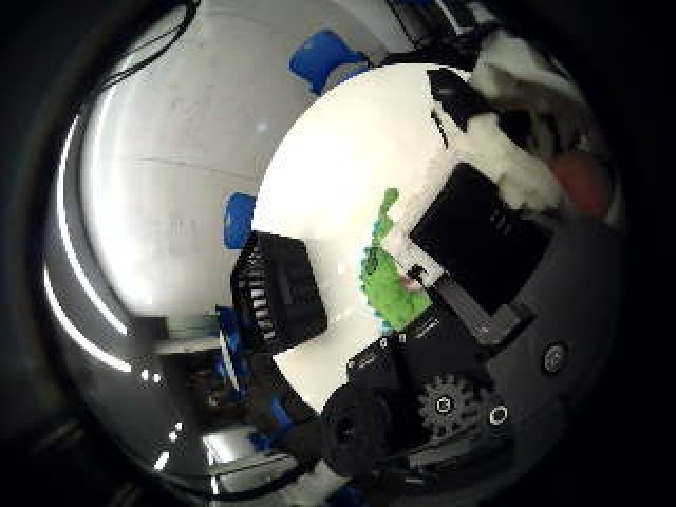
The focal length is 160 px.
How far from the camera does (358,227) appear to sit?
31.8 centimetres

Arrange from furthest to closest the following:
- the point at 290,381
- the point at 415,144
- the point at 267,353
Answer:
the point at 290,381 > the point at 267,353 > the point at 415,144

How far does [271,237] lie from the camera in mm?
362

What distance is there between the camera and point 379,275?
0.205m

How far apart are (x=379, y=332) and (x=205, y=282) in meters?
3.671

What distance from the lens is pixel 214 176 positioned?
4.569 ft

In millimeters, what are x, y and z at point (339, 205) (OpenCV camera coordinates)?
(8, -101, 357)

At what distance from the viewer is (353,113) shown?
13.12 inches

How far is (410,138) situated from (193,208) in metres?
2.298

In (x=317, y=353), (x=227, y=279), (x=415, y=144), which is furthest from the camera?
(x=227, y=279)

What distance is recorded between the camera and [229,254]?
248.1cm

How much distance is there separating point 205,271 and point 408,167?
3.428m

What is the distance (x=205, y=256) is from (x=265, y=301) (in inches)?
98.45

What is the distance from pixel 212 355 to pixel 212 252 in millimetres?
4806

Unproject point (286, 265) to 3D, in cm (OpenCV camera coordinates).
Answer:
(-11.2, 3.4, 35.5)

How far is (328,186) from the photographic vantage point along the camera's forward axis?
15.14 inches

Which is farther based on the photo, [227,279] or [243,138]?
[227,279]

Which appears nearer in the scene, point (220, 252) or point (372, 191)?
point (372, 191)

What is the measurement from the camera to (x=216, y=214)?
1774 millimetres

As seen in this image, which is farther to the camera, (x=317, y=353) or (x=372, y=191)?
(x=317, y=353)

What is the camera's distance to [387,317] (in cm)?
20.4

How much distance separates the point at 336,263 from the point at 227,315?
2203 millimetres

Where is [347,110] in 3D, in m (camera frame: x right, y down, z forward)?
(0.033, -0.383, 0.348)
